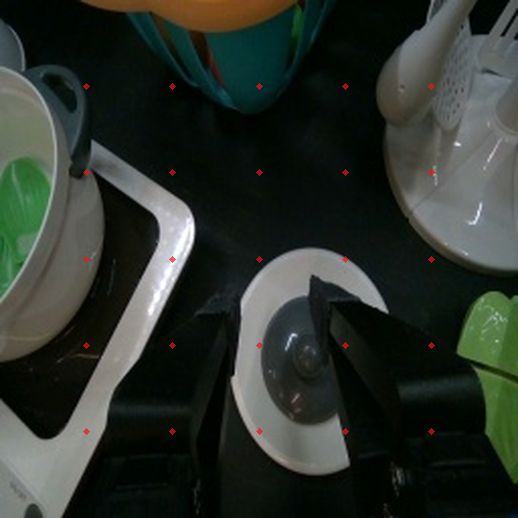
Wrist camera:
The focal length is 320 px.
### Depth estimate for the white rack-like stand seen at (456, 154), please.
Approximately 8.2 inches.

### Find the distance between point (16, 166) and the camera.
Approximately 7.9 inches.

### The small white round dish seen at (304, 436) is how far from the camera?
Approximately 7.2 inches.

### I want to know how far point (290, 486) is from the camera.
Approximately 7.1 inches.

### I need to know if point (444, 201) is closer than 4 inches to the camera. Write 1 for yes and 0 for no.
0

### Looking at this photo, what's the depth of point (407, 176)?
Approximately 8.4 inches.

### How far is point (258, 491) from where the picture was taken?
Approximately 7.1 inches.

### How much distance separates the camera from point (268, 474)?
Approximately 7.2 inches.

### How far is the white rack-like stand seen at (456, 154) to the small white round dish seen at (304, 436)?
Approximately 6.6 inches.

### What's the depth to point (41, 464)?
Approximately 6.8 inches.

